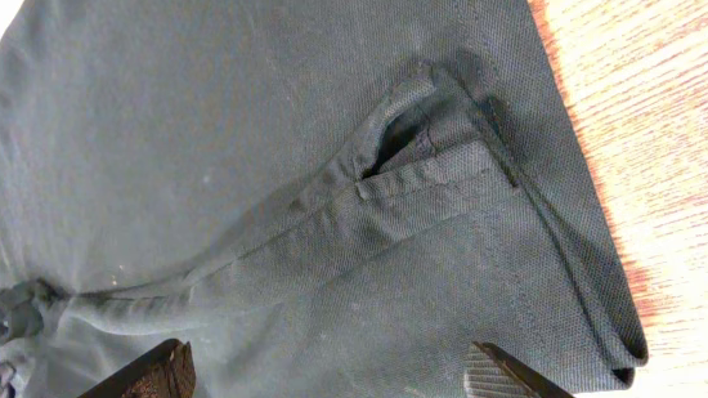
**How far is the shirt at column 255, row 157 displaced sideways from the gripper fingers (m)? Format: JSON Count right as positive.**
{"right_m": -0.036}

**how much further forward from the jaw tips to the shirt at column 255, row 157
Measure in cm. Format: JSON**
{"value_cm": 12.0}

